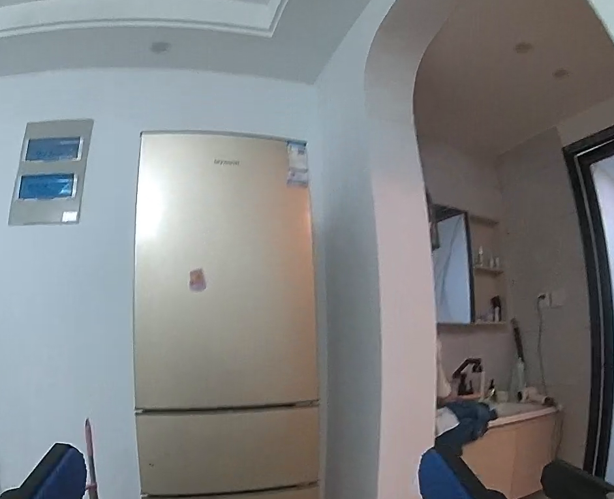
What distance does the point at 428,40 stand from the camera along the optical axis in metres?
1.450

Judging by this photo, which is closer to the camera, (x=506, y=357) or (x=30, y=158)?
(x=30, y=158)

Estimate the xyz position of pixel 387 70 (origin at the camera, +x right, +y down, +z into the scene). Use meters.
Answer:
(0.344, -0.748, 1.528)

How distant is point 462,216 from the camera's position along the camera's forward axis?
210.9 cm

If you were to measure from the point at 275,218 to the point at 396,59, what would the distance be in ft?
2.977

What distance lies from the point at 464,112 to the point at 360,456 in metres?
1.772

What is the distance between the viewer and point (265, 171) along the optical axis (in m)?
1.223

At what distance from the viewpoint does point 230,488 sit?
3.125ft

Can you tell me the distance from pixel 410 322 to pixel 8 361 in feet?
5.116

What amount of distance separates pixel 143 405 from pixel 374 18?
5.256ft

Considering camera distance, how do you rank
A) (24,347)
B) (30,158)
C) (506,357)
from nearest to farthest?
(24,347) < (30,158) < (506,357)

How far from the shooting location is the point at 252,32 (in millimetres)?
1624

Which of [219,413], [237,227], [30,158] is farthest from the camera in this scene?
[30,158]

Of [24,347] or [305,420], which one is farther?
[24,347]

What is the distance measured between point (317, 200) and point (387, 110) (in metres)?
0.551

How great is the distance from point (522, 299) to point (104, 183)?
7.352 ft

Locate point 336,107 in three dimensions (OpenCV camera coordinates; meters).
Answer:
(0.146, -0.655, 1.761)

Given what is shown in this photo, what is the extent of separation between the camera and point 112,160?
157.6cm

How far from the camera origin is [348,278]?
1.574 meters

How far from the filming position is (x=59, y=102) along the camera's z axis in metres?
1.552

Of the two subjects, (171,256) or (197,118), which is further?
(197,118)

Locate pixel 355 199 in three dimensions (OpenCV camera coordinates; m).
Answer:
(0.190, -0.197, 1.566)

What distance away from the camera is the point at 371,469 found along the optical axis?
4.090 ft
